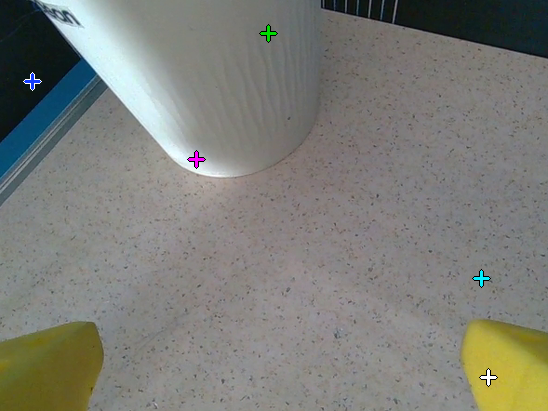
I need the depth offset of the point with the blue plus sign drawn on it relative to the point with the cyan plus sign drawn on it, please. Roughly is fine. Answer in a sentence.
Depth-wise, the point with the blue plus sign drawn on it exceeds the point with the cyan plus sign drawn on it by 0.21 metres.
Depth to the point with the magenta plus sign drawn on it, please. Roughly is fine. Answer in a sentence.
From the lens, the point with the magenta plus sign drawn on it is about 0.42 metres away.
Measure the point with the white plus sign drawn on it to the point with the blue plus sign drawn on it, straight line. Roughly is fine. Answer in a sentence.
The distance from the point with the white plus sign drawn on it to the point with the blue plus sign drawn on it is 0.67 metres.
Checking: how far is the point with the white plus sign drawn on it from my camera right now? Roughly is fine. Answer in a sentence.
The z-distance from the camera to the point with the white plus sign drawn on it is 0.08 metres.
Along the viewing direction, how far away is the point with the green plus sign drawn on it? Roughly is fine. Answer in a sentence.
Seen from the camera, the point with the green plus sign drawn on it lies at a depth of 0.30 metres.
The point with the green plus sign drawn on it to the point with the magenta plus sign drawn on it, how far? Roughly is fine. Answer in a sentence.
The 3D distance between the point with the green plus sign drawn on it and the point with the magenta plus sign drawn on it comes to 0.17 metres.
